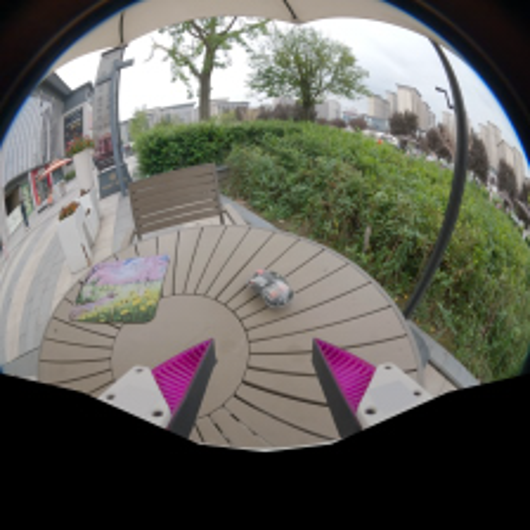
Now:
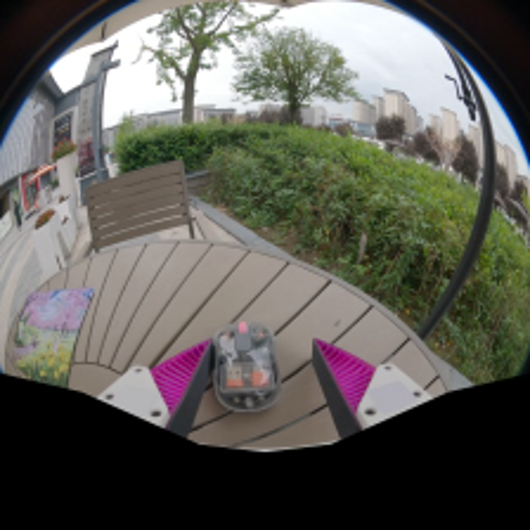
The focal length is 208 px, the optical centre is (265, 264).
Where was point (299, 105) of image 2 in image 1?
[313, 101]
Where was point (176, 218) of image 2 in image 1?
[209, 211]
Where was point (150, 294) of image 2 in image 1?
[214, 256]
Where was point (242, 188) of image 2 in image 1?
[260, 183]
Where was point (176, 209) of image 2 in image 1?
[209, 203]
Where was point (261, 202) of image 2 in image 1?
[277, 196]
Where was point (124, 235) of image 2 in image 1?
[164, 224]
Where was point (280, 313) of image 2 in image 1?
[292, 265]
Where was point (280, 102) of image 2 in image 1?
[294, 98]
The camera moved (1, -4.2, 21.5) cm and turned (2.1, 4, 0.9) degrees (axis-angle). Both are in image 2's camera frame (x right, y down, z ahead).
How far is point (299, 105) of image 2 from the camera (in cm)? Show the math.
Same point in image 1: (313, 101)
Lens distortion: too large to triangulate
Estimated depth: about 503.3 cm
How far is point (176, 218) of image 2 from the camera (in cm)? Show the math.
Same point in image 1: (209, 211)
Lens distortion: too large to triangulate
Estimated depth: about 83.7 cm
